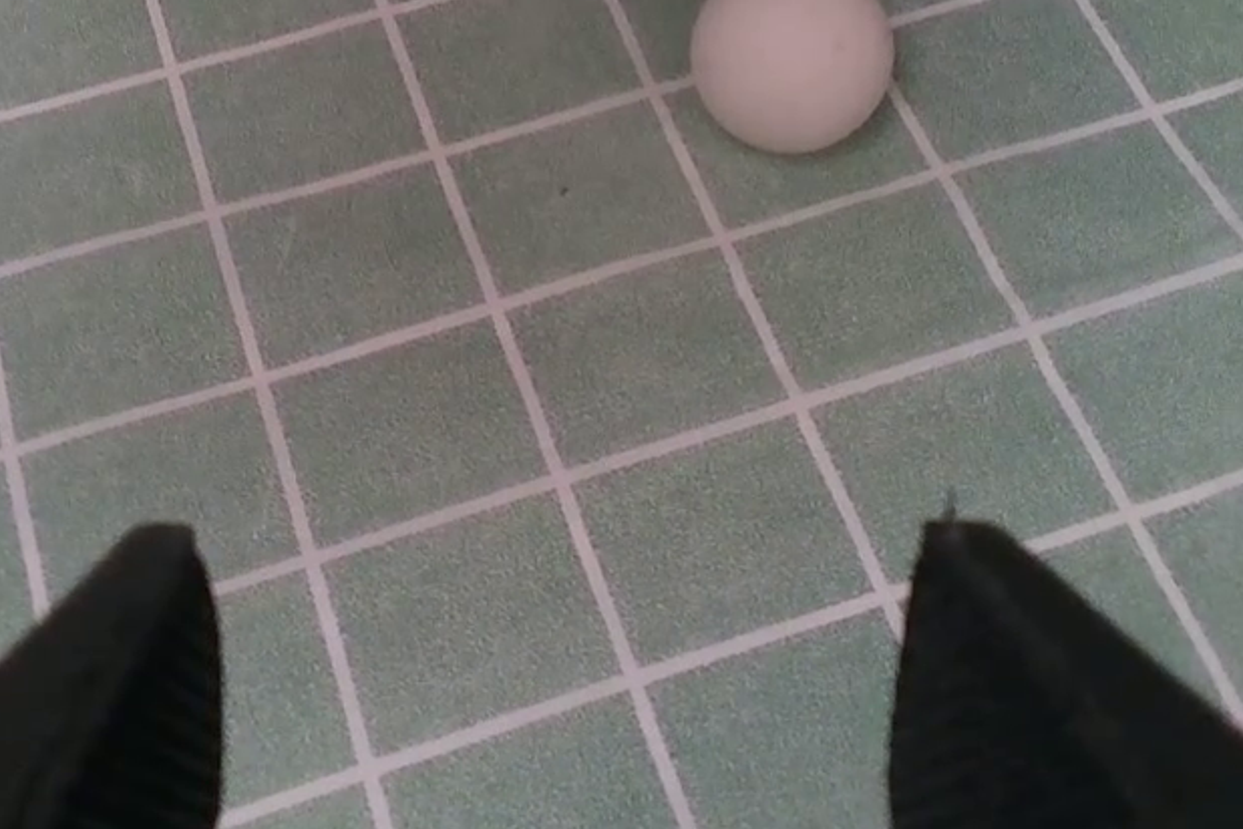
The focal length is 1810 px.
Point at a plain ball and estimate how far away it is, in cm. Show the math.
Pixel: (793, 39)
Edges: (690, 54), (894, 54)
Apparent span = 894 - 690 = 204 px
Physical span ≈ 3.9 cm
Depth = focal length · physical span / apparent span = 1810 · 3.9 / 204 = 34.6 cm
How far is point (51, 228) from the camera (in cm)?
36.8
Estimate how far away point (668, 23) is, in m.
0.393
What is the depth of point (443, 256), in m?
0.362
